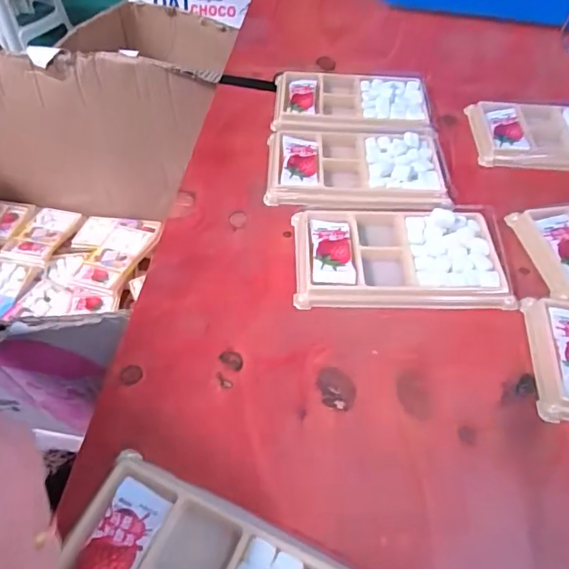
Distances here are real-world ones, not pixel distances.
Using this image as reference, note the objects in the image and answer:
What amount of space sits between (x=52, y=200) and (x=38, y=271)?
162 mm

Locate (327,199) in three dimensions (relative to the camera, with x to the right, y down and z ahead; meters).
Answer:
(0.032, -0.062, 0.359)

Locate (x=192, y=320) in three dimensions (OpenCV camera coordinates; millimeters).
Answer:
(-57, 22, 300)

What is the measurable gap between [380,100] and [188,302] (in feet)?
0.855

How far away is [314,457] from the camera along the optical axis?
251 millimetres

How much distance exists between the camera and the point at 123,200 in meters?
0.816

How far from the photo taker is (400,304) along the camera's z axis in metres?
0.308

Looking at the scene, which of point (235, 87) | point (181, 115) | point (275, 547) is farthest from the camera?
point (181, 115)

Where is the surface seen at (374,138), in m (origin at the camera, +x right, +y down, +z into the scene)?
(0.073, -0.119, 0.399)

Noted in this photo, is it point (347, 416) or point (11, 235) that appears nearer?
point (347, 416)

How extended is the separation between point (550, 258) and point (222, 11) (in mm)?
1380

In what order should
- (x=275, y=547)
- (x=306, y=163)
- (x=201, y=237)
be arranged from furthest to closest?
(x=306, y=163) → (x=201, y=237) → (x=275, y=547)

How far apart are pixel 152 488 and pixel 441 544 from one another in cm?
13.6

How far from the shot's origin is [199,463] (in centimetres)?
25.0

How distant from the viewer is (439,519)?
9.27 inches

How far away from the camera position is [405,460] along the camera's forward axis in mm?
251

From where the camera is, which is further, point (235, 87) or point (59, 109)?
point (59, 109)

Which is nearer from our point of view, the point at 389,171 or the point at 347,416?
the point at 347,416

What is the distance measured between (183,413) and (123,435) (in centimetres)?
3.2

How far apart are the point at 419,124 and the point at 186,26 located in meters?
1.307

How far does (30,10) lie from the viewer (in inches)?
78.00

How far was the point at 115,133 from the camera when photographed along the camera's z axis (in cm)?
72.0

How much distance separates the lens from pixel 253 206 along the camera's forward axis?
0.362m
